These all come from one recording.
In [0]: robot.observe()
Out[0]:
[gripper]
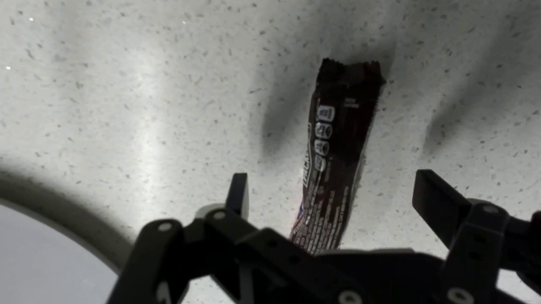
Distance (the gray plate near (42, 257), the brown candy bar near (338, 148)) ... 21.3 centimeters
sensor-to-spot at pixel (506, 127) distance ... 17.4 centimeters
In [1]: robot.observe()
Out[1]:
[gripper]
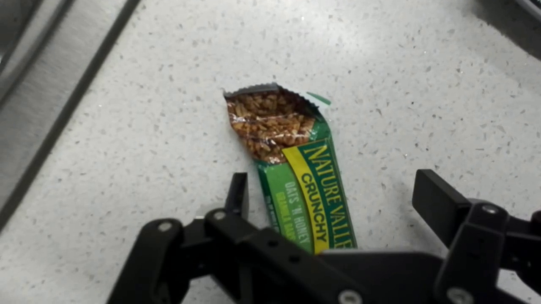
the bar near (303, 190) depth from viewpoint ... 15.5 centimeters
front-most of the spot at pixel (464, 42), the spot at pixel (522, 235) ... the spot at pixel (522, 235)
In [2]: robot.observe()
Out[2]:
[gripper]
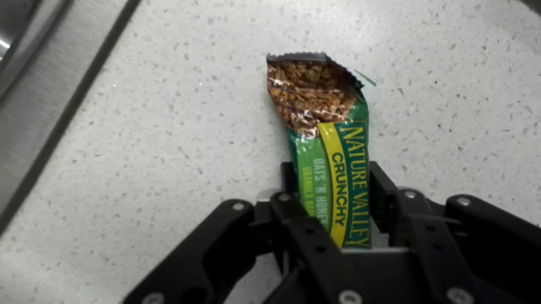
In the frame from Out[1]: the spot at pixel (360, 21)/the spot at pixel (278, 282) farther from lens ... the spot at pixel (360, 21)
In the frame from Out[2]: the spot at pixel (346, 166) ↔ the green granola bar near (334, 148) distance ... 1.1 centimeters
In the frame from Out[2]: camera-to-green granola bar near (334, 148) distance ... 14.7 centimeters
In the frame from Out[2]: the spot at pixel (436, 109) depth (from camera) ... 17.1 centimeters
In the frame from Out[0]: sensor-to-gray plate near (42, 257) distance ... 21.1 centimeters
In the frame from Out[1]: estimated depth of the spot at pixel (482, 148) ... 17.9 centimeters
